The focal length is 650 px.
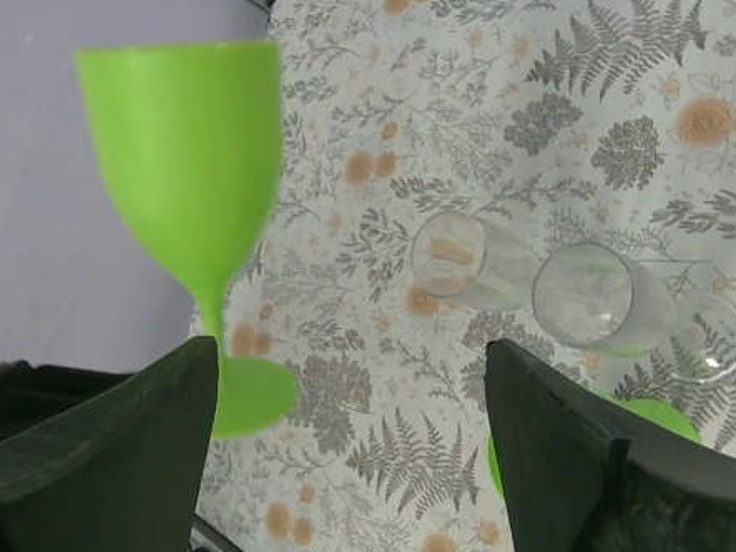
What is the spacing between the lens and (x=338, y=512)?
0.674m

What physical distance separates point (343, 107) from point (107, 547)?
2.408ft

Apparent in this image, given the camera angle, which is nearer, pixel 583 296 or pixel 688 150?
pixel 583 296

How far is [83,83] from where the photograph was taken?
0.811 feet

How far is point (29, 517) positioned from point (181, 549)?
62 mm

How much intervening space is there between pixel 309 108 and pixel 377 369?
350 millimetres

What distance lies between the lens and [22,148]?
765 mm

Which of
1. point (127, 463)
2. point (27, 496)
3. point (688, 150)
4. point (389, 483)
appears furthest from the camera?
point (389, 483)

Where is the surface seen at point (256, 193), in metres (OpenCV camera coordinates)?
(-0.045, -0.033, 0.263)

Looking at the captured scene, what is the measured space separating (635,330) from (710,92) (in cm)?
28.5

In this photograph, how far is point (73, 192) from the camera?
81.8 cm

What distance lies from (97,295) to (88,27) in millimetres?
344

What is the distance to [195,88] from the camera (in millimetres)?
231

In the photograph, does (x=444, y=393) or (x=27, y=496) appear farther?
(x=444, y=393)

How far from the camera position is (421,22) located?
718mm

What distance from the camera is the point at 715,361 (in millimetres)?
473

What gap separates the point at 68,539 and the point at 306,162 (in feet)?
2.461

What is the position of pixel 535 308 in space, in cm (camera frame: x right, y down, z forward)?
(8.7, 1.7, 34.2)

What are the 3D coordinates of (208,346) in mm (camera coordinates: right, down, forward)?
(-34, 15, 138)

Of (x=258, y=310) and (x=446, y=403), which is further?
(x=258, y=310)

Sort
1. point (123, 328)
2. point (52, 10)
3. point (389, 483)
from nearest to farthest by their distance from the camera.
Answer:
point (389, 483), point (52, 10), point (123, 328)

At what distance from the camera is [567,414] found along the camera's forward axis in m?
0.094

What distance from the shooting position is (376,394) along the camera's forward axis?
2.196ft
